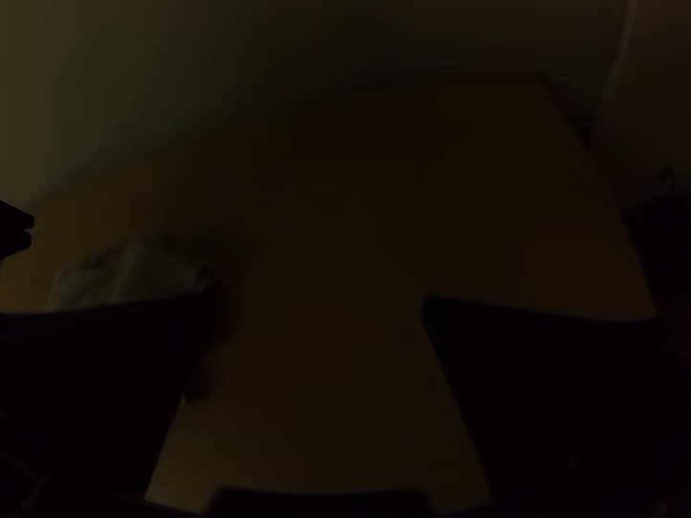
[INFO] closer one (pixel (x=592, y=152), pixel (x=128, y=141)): pixel (x=128, y=141)
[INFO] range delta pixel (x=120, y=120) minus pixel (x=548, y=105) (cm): 7.9
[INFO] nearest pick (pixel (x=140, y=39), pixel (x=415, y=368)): pixel (x=415, y=368)
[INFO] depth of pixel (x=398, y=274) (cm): 31.0
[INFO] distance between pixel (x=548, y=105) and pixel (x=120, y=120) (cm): 67.2
